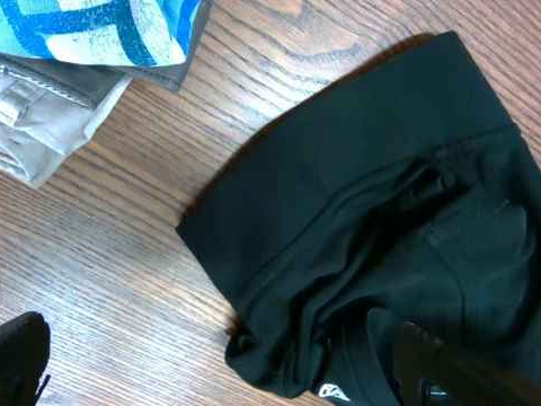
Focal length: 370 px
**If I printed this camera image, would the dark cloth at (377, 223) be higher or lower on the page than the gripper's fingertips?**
higher

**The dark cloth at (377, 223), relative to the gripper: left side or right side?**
right

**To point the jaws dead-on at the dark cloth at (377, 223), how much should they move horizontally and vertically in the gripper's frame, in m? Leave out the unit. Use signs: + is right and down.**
(0.089, 0.032)

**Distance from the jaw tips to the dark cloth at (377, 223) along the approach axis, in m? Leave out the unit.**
0.116

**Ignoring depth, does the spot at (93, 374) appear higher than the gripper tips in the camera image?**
no

